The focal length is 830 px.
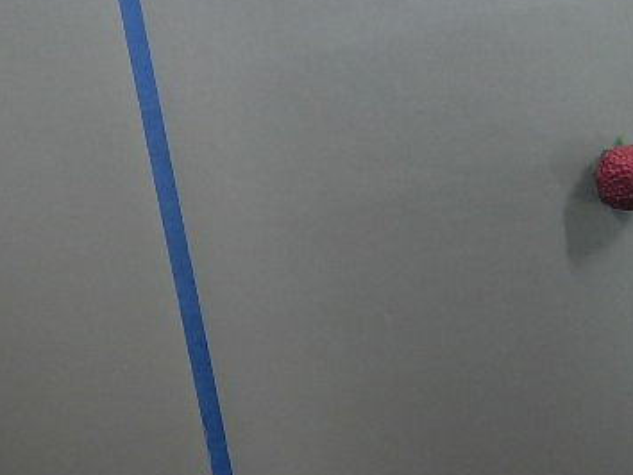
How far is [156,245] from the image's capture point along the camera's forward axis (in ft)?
1.28

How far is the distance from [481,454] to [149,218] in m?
0.20

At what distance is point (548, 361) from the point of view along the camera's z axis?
408 mm

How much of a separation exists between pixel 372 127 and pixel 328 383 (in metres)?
0.12

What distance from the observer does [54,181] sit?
38.4 centimetres

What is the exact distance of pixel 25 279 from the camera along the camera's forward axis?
0.38 meters

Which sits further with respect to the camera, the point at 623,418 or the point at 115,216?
the point at 623,418

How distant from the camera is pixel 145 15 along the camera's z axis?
1.266 feet

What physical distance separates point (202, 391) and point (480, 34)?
8.42 inches

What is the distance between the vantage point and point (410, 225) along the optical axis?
1.313 ft

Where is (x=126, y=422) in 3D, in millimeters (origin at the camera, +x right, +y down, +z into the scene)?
(-91, 89, 391)

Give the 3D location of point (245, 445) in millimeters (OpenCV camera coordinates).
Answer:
(-34, 100, 396)

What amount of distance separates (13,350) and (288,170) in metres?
0.16

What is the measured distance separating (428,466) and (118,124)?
0.22 meters

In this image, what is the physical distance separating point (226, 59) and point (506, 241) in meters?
0.16

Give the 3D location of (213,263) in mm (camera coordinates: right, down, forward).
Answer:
(-49, 12, 392)

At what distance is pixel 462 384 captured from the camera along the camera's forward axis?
40.5 cm

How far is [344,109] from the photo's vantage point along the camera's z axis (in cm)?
39.5

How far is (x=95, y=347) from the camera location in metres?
0.39
